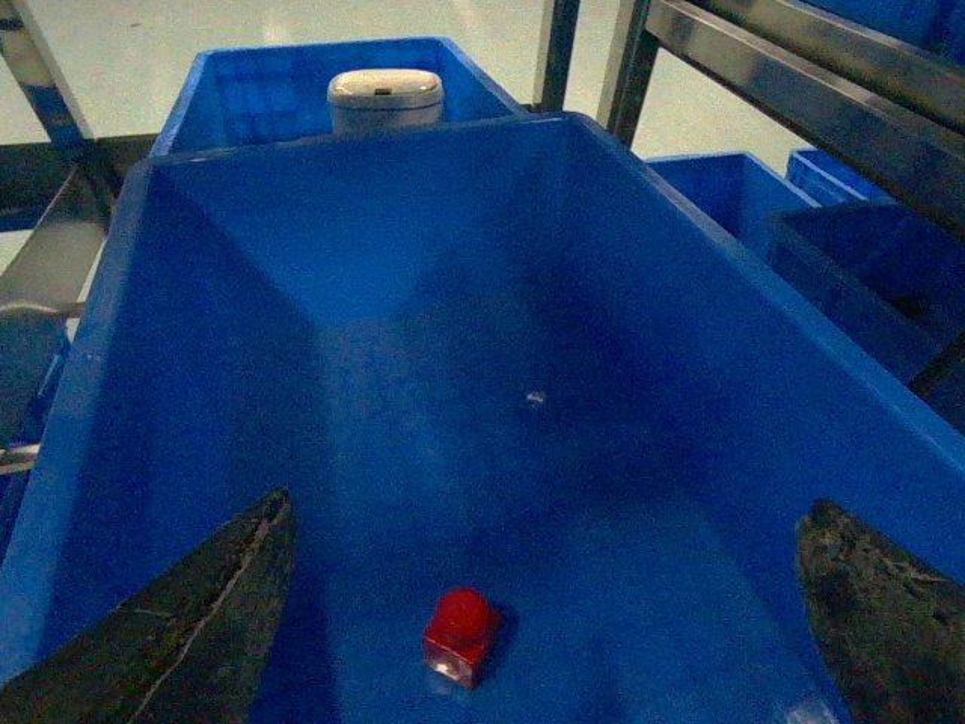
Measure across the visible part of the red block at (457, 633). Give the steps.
Physical size ~ 3.5 cm
Edge pixels: (428, 622), (491, 647)
Size in pixels = sqrt((491 - 428)**2 + (647 - 622)**2) = 68 px
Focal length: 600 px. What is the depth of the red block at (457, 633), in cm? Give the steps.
Distance = focal length * physical size / size in pixels = 600 * 3.5 / 68 = 30.9 cm
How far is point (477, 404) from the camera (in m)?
0.490
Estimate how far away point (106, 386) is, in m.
0.260
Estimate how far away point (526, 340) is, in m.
0.545
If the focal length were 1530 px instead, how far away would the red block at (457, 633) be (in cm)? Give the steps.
Distance = focal length * physical size / size in pixels = 1530 * 3.5 / 68 = 78.8 cm
